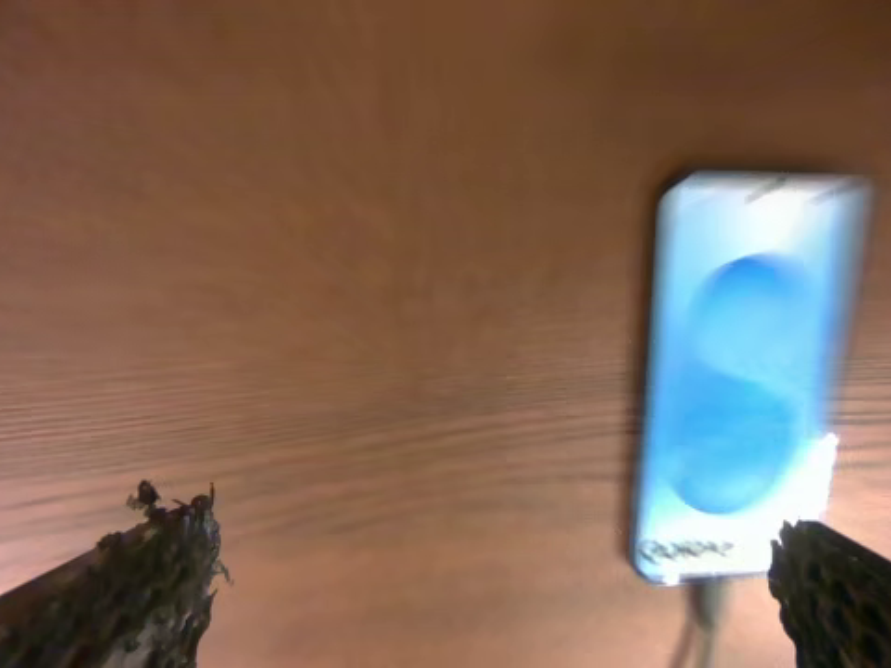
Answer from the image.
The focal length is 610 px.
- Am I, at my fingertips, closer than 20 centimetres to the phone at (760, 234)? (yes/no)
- yes
